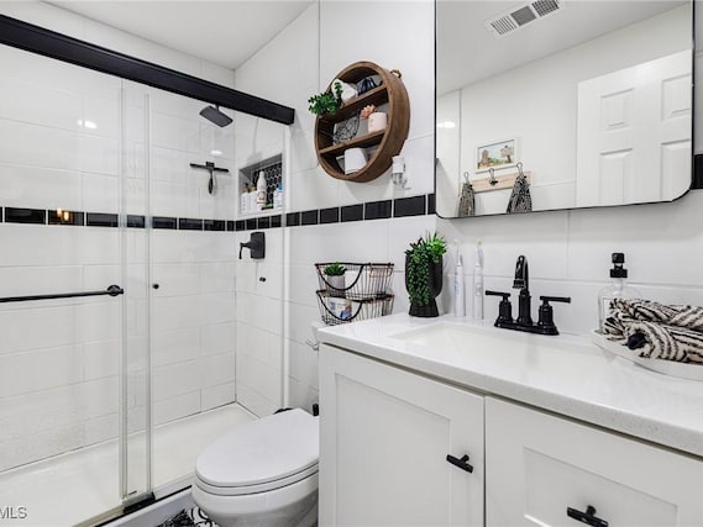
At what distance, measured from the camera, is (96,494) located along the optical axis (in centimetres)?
147

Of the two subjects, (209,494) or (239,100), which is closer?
(209,494)

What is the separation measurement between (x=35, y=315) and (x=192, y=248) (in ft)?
2.62

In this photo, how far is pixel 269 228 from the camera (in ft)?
6.70

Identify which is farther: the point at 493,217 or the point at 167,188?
the point at 167,188

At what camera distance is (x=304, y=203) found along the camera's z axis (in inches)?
73.1

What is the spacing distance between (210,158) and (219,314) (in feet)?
2.89

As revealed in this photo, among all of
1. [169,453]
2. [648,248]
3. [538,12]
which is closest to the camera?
[648,248]

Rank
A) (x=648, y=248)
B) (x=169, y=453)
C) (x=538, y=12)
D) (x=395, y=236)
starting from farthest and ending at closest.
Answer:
(x=169, y=453) > (x=395, y=236) > (x=538, y=12) > (x=648, y=248)

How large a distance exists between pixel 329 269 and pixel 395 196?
40cm

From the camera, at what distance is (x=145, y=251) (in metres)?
1.66

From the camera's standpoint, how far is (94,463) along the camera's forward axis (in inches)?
65.7

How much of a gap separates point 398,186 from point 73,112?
1.71m

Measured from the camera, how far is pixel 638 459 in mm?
497

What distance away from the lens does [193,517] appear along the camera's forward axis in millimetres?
1519

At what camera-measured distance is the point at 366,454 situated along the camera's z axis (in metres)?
0.87

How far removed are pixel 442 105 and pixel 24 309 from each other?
2.09 metres

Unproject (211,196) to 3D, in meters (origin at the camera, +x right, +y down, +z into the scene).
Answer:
(-0.78, -0.37, 1.94)

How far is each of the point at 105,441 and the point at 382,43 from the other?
90.3 inches

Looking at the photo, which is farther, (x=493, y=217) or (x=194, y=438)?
(x=194, y=438)

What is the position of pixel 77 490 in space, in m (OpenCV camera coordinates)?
(-1.19, 0.99, 1.49)

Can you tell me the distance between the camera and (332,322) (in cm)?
143

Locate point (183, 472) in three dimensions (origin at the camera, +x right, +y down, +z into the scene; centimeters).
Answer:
(-79, 98, 165)
